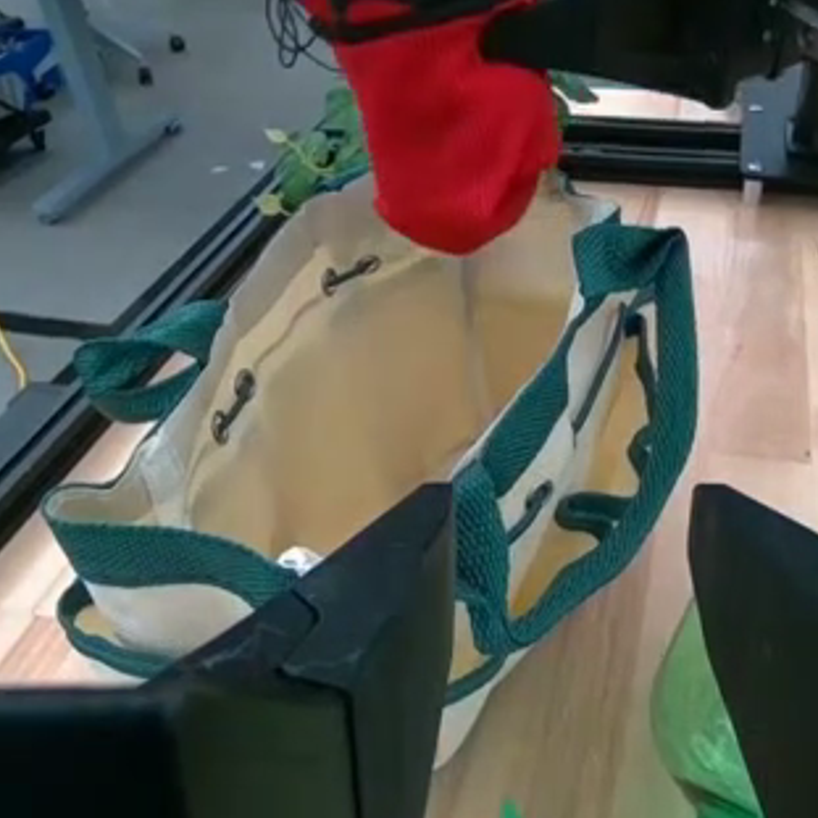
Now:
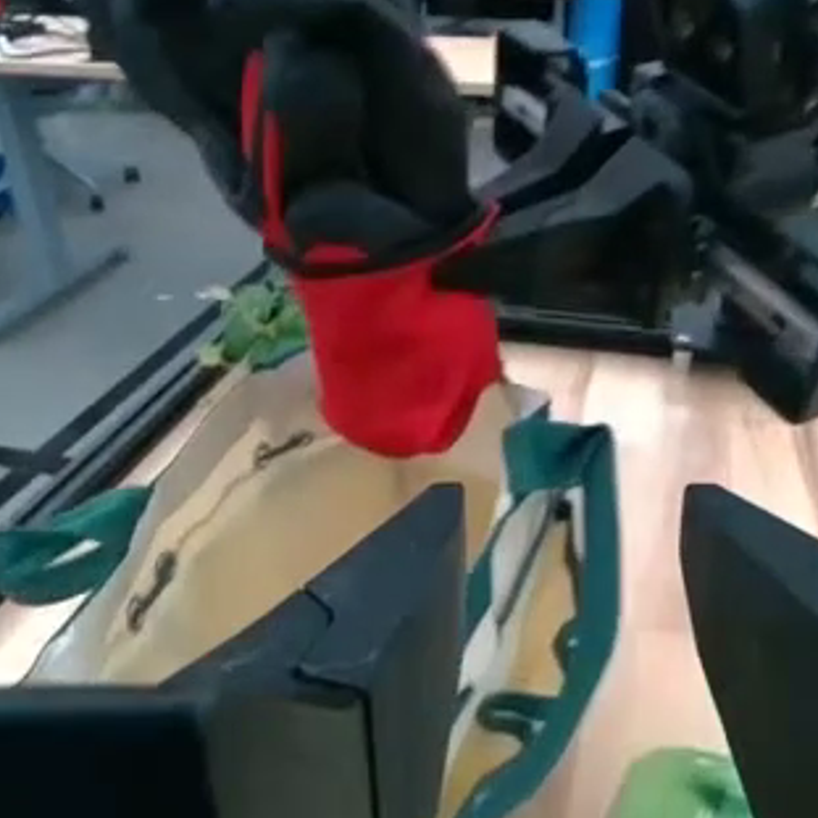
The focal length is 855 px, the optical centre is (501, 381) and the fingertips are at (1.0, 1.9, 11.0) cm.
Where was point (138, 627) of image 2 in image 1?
[223, 439]
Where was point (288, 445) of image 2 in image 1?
[354, 271]
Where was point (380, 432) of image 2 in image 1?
[434, 212]
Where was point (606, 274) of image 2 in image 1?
[670, 46]
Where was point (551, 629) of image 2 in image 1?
[626, 436]
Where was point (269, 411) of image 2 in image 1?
[334, 235]
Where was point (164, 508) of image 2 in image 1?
[239, 326]
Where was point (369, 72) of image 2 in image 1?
out of view
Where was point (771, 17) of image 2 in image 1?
out of view
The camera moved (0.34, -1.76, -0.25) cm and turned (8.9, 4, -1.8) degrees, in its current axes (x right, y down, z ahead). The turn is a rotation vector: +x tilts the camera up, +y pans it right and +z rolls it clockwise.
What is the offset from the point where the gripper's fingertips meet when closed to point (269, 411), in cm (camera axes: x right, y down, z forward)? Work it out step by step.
In image 1: (334, 235)
Lens distortion: small
Corrected for the turn = (334, 235) rotated by (-8.9, -4, 1.8) degrees = (277, 362)
Disparity in y = 362 - 411 = -49 px
Pixels from centre = 362 - 381 = -19 px
Depth = (focal length × move down - pixels from centre × move ahead) / disparity = (855 × (-1.76) - (-19) × (-0.25)) / (-49) = (-1504.8 - 4.75) / (-49) = -1509.55 / (-49) = 30.8 cm
Right of the camera = (x - centre x) × depth / focal length = (269 - 501) × 30.8 / 855 = -8.4 cm
Down from the camera = (y - centre y) × depth / focal length = (411 - 381) × 30.8 / 855 = 1.1 cm
From the fingertips = (right, down, depth) - fingertips = (-8.4, 1.1, 30.8) - (1.0, 1.9, 11.0) = (-9.4, -0.8, 19.8) cm
Would closing now pinch that exact spot? no
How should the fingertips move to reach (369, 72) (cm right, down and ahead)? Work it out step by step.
In image 1: out of view, so can't triangulate
Depth ≈ 20.8 cm
Right of the camera = (x - centre x) × depth / focal length = (369 - 501) × 20.8 / 855 = -3.2 cm
Down from the camera = (y - centre y) × depth / focal length = (72 - 381) × 20.8 / 855 = -7.5 cm
From the fingertips = (right, down, depth) - fingertips = (-3.2, -7.5, 20.8) - (1.0, 1.9, 11.0) = (-4.2, -9.4, 9.8) cm
Would closing now pinch that exact spot? no
